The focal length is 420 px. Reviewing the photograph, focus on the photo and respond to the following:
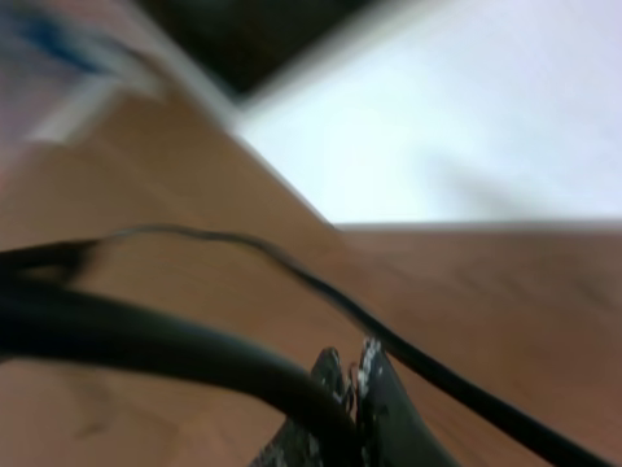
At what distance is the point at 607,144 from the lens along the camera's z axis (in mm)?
436

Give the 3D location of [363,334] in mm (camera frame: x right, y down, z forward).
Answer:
(98, 185, 770)

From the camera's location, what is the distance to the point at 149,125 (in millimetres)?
966

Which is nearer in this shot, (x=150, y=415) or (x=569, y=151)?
(x=569, y=151)

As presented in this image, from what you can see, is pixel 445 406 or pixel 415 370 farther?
pixel 415 370

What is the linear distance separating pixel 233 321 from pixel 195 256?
0.182 meters

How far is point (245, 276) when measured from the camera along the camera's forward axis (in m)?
1.045

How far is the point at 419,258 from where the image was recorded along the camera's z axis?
80.2 centimetres

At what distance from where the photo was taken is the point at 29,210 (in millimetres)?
873

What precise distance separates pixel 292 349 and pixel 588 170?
655 mm

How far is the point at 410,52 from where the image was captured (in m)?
0.513

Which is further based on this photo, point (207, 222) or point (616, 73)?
point (207, 222)

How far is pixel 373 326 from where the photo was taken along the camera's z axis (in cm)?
76.6

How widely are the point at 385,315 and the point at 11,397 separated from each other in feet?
2.504

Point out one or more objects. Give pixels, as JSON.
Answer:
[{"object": "thick black wire", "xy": [100, 330]}, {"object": "thin black cable", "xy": [318, 288]}]

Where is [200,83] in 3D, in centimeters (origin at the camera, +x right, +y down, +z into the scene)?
(-25.9, -35.4, 101.0)

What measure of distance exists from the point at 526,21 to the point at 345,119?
0.372m

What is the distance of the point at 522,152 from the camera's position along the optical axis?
0.523 metres
